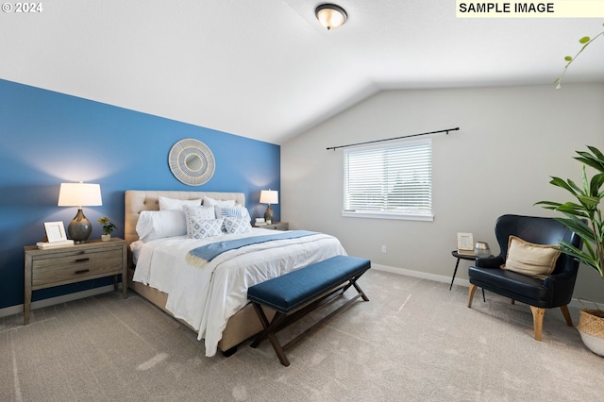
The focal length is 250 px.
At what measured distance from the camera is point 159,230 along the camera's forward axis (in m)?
3.04

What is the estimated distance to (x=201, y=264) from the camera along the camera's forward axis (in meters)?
2.06

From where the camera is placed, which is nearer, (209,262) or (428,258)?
(209,262)

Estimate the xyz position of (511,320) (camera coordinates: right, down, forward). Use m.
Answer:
(2.05, 1.16, 2.42)

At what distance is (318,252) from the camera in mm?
2820

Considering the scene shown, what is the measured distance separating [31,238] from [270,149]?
12.2 ft

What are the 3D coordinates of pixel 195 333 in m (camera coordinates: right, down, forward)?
(-0.94, 1.17, 2.19)

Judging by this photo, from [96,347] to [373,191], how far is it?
385cm

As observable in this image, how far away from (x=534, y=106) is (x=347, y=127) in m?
2.45

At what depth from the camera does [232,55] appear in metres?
2.75

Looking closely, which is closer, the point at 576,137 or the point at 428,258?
the point at 576,137

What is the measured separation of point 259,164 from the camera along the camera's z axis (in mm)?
5000

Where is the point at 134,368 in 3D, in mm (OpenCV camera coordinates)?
(-1173, 1173, 1738)

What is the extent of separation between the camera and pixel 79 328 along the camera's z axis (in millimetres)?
2248

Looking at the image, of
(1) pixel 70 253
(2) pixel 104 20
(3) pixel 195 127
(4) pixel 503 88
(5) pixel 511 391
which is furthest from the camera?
(3) pixel 195 127

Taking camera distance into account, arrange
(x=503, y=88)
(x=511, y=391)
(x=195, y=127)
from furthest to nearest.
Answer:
(x=195, y=127) → (x=503, y=88) → (x=511, y=391)

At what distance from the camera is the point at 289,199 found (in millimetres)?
5277

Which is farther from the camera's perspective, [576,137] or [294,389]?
[576,137]

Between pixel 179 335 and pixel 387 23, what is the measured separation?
3.33 m

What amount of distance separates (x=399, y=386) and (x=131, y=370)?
1.81 meters

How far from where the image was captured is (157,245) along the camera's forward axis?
2.70m

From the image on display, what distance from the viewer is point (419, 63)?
2887mm

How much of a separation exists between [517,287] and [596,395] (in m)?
0.83
